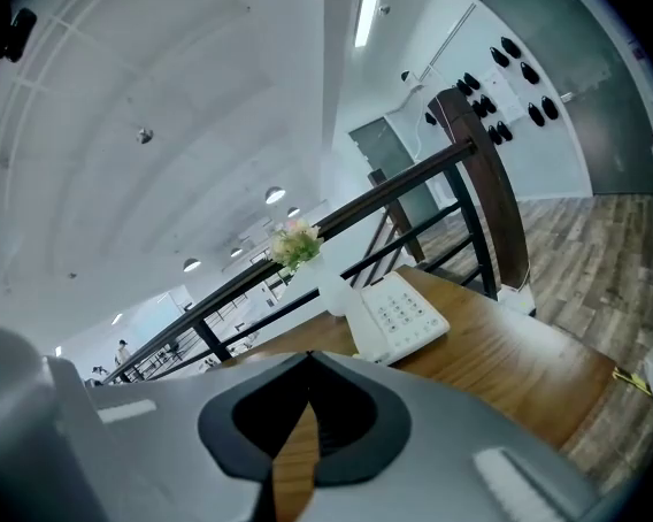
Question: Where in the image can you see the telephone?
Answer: (400, 315)

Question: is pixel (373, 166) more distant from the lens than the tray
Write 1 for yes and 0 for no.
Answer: I'd need a view that shows the tray, and this one doesn't.

